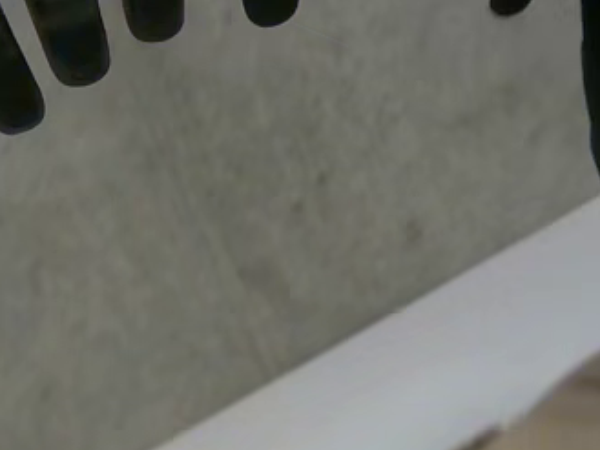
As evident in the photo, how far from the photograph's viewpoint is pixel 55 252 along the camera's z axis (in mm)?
660

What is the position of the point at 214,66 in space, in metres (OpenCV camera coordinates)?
(-0.084, -0.155, 0.720)

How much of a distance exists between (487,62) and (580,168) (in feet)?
0.594

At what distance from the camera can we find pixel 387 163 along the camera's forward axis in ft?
2.590

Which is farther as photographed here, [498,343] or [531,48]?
[531,48]

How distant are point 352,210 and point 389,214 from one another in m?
0.045

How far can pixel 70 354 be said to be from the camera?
0.662 meters

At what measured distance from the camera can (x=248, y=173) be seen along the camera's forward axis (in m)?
0.731

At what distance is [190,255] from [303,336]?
0.485ft

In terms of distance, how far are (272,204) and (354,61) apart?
0.586 feet

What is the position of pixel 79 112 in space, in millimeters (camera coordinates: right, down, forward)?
(-204, -104, 671)

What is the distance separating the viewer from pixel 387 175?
0.789 metres

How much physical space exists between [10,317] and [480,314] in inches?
17.52

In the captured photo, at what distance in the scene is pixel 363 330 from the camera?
771 mm

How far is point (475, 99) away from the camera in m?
0.832

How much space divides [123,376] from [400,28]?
469 mm

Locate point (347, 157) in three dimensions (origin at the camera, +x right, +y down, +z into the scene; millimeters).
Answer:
(50, -70, 772)

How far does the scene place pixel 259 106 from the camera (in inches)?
28.97

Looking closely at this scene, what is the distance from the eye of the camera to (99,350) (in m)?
0.672
